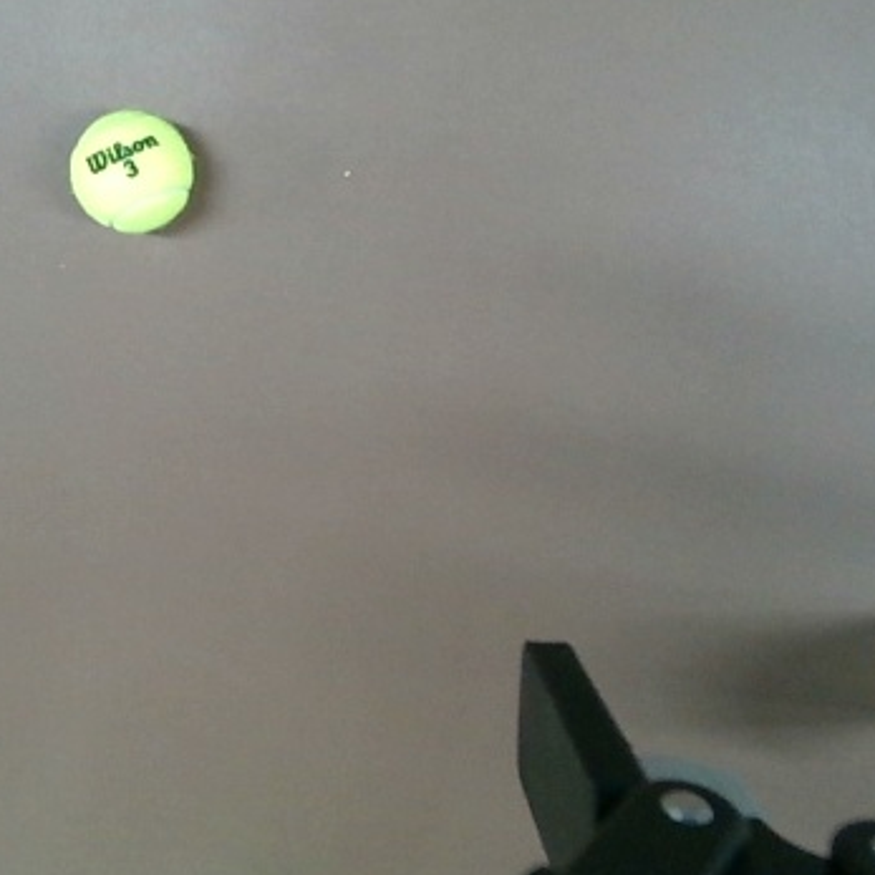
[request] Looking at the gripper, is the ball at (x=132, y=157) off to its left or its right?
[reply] Left.
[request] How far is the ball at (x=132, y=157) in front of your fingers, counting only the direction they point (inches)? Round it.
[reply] ~15 in.
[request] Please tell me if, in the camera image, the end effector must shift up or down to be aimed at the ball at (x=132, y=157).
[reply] Up.
